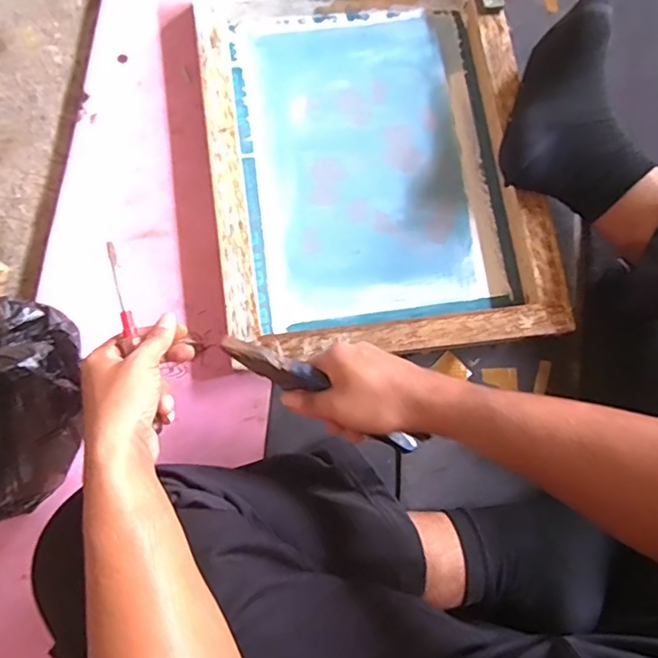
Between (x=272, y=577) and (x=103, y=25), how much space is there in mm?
649

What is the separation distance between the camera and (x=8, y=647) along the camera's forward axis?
53.6cm

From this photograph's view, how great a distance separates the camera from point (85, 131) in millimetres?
633

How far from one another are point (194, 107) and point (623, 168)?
474mm

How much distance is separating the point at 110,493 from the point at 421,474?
32.9 cm

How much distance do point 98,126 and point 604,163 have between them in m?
0.558

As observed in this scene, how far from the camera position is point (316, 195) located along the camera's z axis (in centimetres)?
64.4

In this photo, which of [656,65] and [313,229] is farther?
[656,65]

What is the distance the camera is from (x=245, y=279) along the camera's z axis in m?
0.592

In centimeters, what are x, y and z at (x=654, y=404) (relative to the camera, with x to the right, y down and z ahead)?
(36.0, 8.3, 62.2)

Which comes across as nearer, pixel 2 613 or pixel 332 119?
pixel 2 613

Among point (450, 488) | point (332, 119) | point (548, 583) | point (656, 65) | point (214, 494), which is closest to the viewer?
point (214, 494)

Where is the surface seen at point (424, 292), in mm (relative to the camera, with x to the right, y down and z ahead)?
(110, -43, 637)

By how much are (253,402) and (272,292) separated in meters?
0.126

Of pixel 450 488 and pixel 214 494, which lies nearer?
pixel 214 494

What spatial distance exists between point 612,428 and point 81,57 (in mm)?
703

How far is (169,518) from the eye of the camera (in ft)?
1.349

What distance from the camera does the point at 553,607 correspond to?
1.669 feet

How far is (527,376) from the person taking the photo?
0.629 m

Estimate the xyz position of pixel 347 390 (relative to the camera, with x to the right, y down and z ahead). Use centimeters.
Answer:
(1.4, 4.8, 44.1)

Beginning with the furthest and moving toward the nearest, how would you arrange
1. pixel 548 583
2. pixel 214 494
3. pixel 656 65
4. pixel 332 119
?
pixel 656 65 > pixel 332 119 > pixel 548 583 > pixel 214 494

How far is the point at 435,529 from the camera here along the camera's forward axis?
0.538m

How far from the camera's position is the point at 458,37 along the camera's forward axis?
2.261 feet
